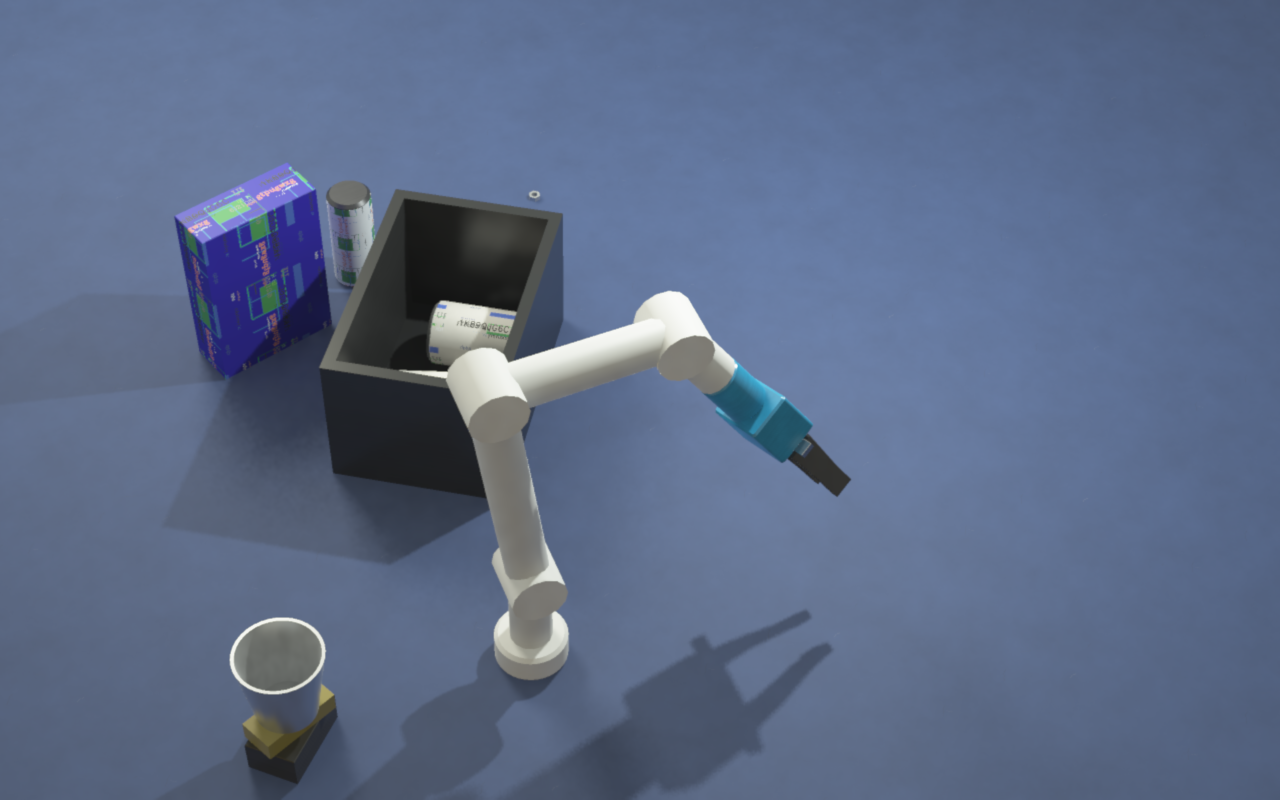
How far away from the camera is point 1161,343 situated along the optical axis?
2.504 m

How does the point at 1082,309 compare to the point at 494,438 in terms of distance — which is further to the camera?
the point at 1082,309

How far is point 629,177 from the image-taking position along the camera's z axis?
269.7 centimetres

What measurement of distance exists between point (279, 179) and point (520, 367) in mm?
610

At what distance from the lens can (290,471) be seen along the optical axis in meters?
2.331

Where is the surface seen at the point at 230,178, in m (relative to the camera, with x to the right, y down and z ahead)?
(-0.531, -0.287, 2.678)

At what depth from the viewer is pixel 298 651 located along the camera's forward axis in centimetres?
202.6

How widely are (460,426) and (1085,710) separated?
2.371 feet

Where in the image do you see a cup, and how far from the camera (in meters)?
[280, 669], 2.042 meters

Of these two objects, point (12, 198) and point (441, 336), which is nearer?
point (441, 336)

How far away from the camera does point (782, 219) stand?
2.646 meters

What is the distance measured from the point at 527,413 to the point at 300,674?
0.400m

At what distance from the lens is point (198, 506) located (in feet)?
7.519

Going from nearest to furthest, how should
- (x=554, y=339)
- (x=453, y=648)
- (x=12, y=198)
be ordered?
1. (x=453, y=648)
2. (x=554, y=339)
3. (x=12, y=198)

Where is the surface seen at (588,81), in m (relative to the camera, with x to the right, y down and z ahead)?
(-0.071, -0.437, 2.835)

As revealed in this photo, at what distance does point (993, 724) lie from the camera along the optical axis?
83.21 inches

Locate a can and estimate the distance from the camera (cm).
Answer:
(350, 228), 246.6 cm

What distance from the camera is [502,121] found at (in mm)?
2771

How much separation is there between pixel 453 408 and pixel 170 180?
26.83 inches
